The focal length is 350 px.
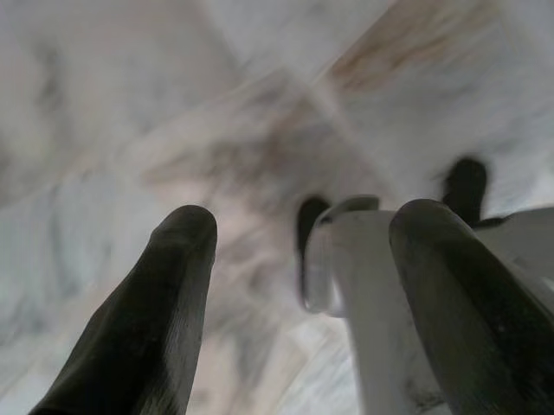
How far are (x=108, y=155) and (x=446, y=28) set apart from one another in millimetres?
596

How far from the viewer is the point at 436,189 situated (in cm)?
60.0

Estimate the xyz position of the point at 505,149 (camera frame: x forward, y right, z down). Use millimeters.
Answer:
(582, 382, -102)

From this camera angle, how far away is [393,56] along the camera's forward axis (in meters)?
0.566

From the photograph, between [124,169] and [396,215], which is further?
[124,169]

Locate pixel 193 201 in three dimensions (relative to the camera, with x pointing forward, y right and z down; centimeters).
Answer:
(61.5, -14.9, -1.6)

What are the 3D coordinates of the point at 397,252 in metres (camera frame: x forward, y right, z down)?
(0.098, 0.034, 0.012)

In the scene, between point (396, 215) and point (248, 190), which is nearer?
point (396, 215)

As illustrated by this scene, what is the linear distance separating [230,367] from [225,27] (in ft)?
1.969

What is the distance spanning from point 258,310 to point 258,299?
2.2 cm

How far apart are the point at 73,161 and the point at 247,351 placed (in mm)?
461

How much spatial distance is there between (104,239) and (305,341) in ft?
1.351

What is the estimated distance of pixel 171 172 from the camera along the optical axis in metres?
0.608

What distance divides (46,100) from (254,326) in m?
0.530

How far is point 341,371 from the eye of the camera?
662 mm

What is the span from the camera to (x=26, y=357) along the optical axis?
26.31 inches

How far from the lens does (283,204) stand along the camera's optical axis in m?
0.610

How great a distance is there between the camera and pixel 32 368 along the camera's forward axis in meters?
0.672

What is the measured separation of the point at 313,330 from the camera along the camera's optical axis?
25.43 inches

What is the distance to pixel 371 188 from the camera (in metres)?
0.603
